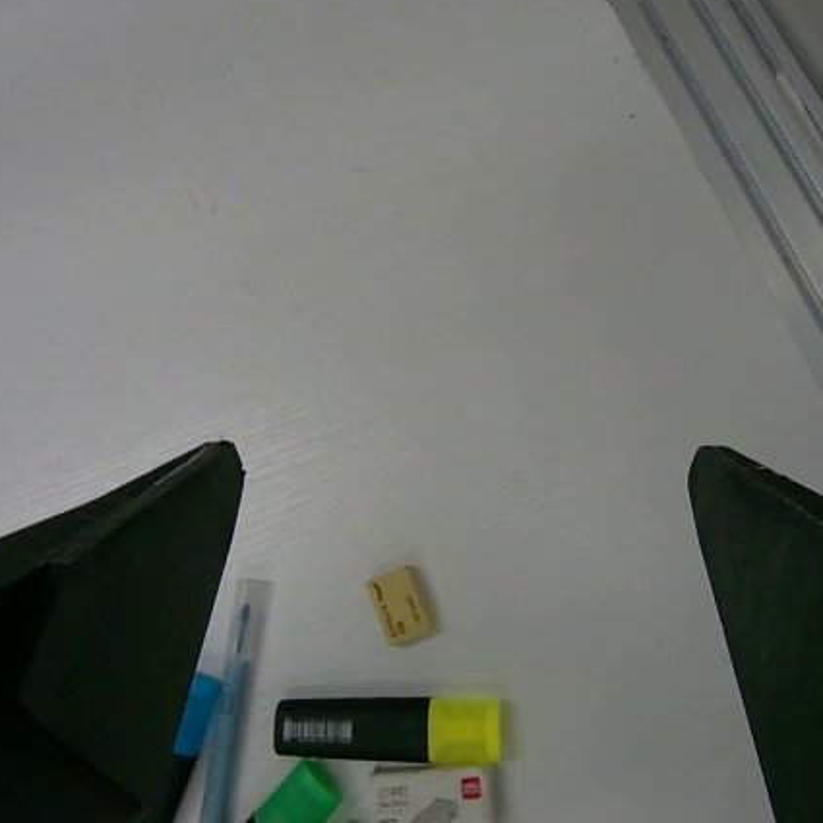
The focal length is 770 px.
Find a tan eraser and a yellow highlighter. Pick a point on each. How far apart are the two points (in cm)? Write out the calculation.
Tan eraser: pixel (399, 605), depth ≈ 35.9 cm
Yellow highlighter: pixel (390, 729), depth ≈ 34.0 cm
Gap in the image plane ≈ 5.0 cm
Depth gap = 35.9 - 34.0 = 1.9 cm
Total distance = √(gap in the image plane² + depth gap²) = √(5.0² + 1.9²) = 5.3 cm
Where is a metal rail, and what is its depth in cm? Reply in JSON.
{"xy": [816, 262], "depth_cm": 42.1}
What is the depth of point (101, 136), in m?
0.461
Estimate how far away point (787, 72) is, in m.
0.454
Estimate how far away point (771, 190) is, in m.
0.435
